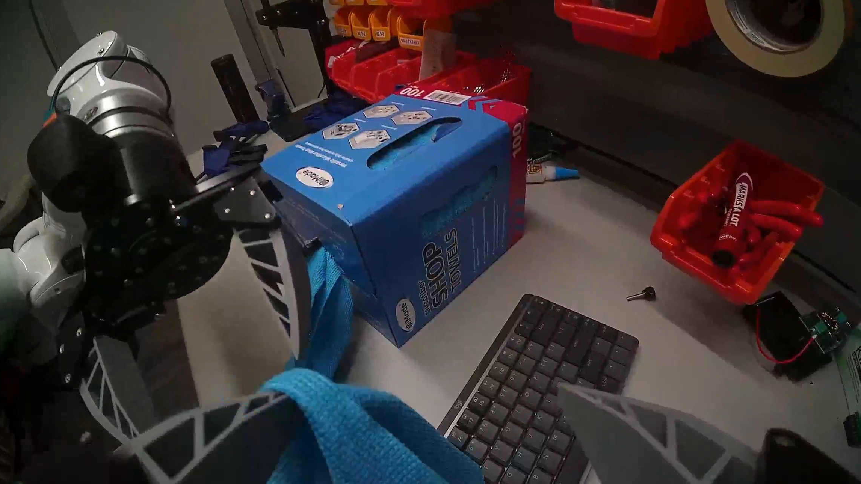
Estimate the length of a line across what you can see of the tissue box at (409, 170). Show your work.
Physical size ≈ 24.2 cm
Edge pixels: (361, 110), (487, 267)
Size in pixels = √((487 − 361)² + (267 − 110)²) = 201 px
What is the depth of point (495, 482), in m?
0.287
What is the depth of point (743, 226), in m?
0.267
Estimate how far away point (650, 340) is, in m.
0.375
